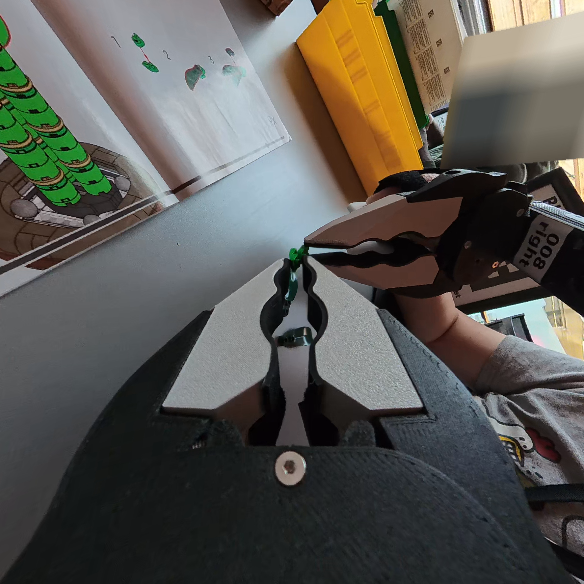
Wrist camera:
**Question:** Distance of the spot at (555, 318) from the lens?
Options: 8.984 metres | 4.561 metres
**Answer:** 4.561 metres

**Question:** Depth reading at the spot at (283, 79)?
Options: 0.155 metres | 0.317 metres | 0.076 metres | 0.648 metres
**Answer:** 0.317 metres

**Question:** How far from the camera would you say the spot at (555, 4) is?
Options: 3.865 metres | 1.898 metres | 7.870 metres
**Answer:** 3.865 metres

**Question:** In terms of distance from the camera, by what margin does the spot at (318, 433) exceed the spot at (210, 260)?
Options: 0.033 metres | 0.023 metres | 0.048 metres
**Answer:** 0.033 metres

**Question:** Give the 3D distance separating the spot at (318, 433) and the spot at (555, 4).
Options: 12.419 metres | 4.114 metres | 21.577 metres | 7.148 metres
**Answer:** 7.148 metres

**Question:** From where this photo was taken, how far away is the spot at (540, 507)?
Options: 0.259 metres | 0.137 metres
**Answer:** 0.259 metres

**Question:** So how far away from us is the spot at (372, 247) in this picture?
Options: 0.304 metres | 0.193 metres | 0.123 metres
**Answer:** 0.193 metres

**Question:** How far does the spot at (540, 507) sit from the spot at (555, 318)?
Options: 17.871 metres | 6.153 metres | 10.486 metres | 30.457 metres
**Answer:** 6.153 metres

